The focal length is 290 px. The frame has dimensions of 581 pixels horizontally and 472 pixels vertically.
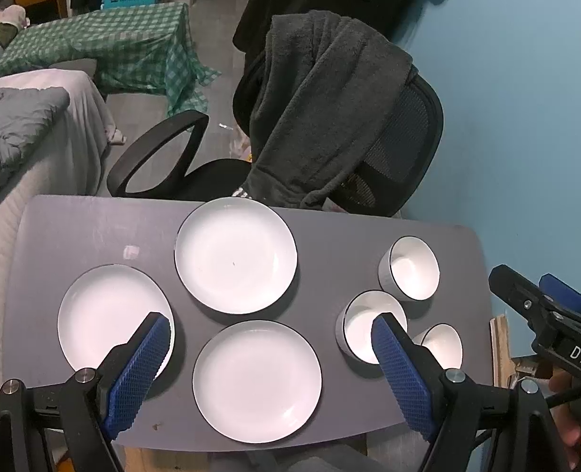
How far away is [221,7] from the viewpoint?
73.16 inches

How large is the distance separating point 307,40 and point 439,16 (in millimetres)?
550

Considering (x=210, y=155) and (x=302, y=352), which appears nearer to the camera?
(x=302, y=352)

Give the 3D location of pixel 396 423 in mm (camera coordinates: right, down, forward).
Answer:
(185, 314, 391)

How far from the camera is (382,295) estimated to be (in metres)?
0.415

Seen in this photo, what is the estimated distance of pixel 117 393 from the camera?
64 mm

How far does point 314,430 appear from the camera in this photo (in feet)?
1.173

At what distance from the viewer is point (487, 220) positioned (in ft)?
1.884

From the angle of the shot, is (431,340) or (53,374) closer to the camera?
(53,374)

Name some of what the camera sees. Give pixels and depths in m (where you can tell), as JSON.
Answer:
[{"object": "blue wall", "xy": [532, 106]}, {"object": "grey table", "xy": [91, 229], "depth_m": 0.369}, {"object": "black office chair", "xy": [390, 149], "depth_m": 0.549}]

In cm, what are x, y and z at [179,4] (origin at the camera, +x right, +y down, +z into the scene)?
(-58.2, -128.4, 113.8)

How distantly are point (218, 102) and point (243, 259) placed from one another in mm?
1270

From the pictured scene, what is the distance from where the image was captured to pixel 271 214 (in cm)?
43.0

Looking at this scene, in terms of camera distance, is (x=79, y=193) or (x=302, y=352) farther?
(x=79, y=193)

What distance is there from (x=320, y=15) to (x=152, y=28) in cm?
111.8

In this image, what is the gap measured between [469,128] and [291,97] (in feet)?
1.518

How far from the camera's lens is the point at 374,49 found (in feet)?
1.423

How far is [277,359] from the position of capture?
37.7cm
